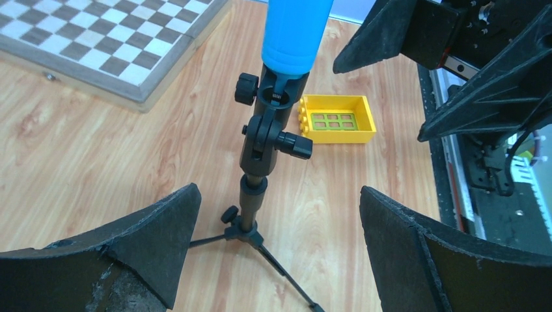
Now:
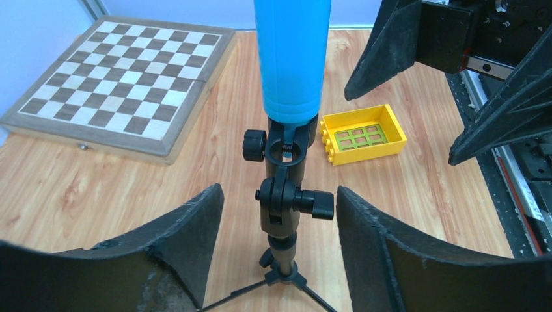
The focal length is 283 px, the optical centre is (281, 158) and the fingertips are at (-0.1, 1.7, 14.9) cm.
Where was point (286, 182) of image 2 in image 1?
[273, 121]
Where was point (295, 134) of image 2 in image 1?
[286, 86]
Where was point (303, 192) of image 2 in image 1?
[286, 134]
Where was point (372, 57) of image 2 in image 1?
[366, 35]
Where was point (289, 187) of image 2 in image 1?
[275, 126]
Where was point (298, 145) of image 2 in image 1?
[288, 94]
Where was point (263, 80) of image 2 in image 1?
[268, 28]
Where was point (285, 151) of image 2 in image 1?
[274, 100]
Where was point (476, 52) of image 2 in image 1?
[454, 53]
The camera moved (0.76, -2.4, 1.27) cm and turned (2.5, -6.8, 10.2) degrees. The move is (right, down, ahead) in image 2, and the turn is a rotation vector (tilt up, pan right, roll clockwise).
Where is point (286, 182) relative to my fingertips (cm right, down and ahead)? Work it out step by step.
Match in image 1: (273, 121)
Lens distortion: small
With the camera's turn undone = (273, 121) rotated by (-2.5, 6.8, -10.2) degrees = (301, 132)
Shift in y = 132 - 182 = -50 px
Pixels from centre = 132 - 158 = -26 px
Depth = (focal length × move down - pixels from centre × move ahead) / shift = (283 × (-2.4) - (-26) × 1.27) / (-50) = (-679.2 - (-33.02)) / (-50) = -646.18 / (-50) = 12.9 cm
Right of the camera = (x - centre x) × depth / focal length = (286 - 281) × 12.9 / 283 = 0.2 cm
Down from the camera = (y - centre y) × depth / focal length = (182 - 158) × 12.9 / 283 = 1.1 cm
Offset = (right, down, depth) - fingertips = (0.2, 1.1, 12.9) - (-0.1, 1.7, 14.9) = (0.3, -0.6, -2.0) cm
Is that point where the fingertips would close? no
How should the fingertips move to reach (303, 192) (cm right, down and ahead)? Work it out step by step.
Match in image 1: (286, 134)
Lens distortion: small
With the camera's turn undone = (286, 134) rotated by (-2.5, 6.8, -10.2) degrees = (316, 143)
Shift in y = 143 - 192 = -49 px
Pixels from centre = 143 - 158 = -15 px
Depth = (focal length × move down - pixels from centre × move ahead) / shift = (283 × (-2.4) - (-15) × 1.27) / (-49) = (-679.2 - (-19.05)) / (-49) = -660.15 / (-49) = 13.5 cm
Right of the camera = (x - centre x) × depth / focal length = (303 - 281) × 13.5 / 283 = 1.0 cm
Down from the camera = (y - centre y) × depth / focal length = (192 - 158) × 13.5 / 283 = 1.6 cm
Offset = (right, down, depth) - fingertips = (1.0, 1.6, 13.5) - (-0.1, 1.7, 14.9) = (1.1, -0.1, -1.4) cm
Is that point where the fingertips would close? maybe
